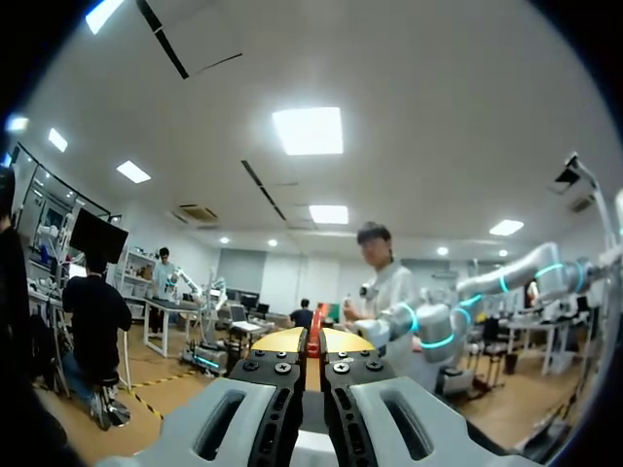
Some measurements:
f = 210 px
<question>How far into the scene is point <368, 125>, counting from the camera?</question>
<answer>approximately 1619 mm</answer>
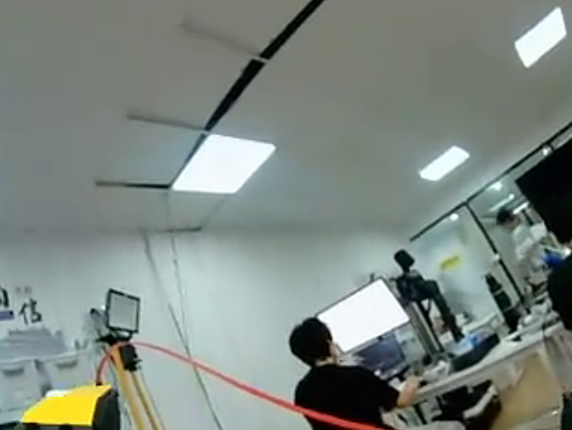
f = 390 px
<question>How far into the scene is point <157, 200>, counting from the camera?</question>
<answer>approximately 2859 mm</answer>
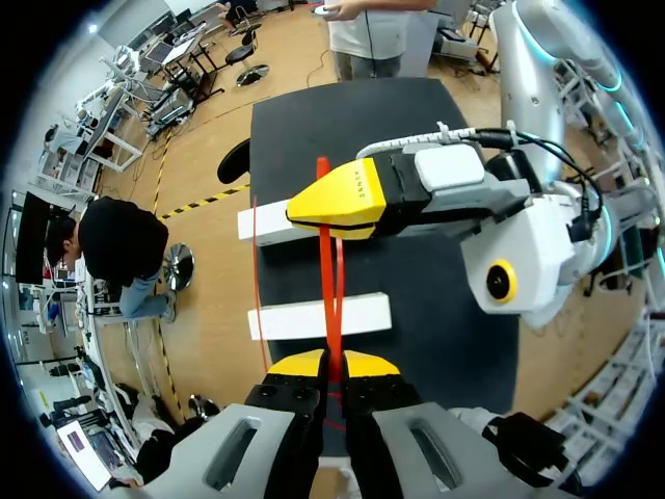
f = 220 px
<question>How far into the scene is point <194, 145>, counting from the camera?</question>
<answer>approximately 1543 mm</answer>
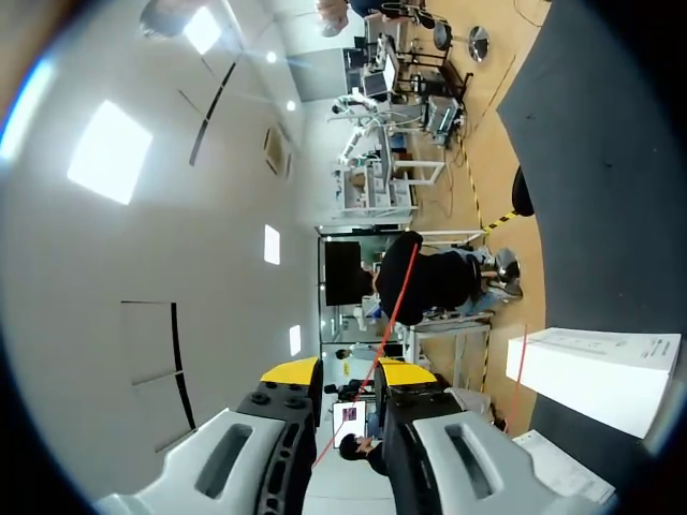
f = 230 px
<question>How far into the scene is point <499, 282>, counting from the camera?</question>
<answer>approximately 1331 mm</answer>
